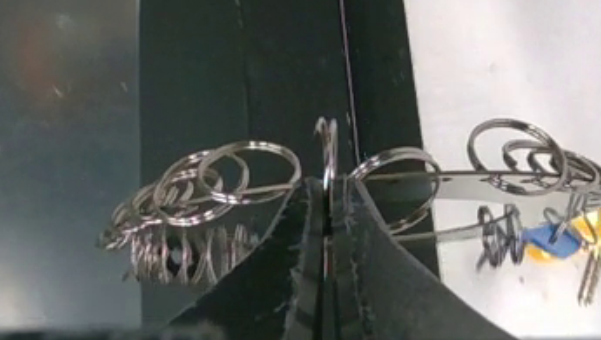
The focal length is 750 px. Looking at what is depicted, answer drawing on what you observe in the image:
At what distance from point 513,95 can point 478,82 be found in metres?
0.020

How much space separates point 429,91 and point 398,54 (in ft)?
0.097

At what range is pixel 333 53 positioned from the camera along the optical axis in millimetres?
439

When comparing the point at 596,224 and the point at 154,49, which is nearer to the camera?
the point at 596,224

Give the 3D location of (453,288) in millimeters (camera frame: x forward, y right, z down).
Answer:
(397, 81, 61)

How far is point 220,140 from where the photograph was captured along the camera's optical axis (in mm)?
441

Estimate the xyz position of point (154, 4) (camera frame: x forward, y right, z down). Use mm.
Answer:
(470, -92, -104)

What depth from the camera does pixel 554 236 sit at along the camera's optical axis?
38.6 centimetres

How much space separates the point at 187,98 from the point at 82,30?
88 mm

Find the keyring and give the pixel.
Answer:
(209, 187)

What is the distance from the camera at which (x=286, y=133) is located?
1.424ft

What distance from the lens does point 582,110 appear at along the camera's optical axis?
0.401 m

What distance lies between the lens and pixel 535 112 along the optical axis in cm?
40.6

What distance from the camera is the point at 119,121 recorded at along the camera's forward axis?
458 mm

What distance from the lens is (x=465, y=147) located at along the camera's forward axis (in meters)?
0.411

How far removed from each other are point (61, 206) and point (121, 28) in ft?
0.376
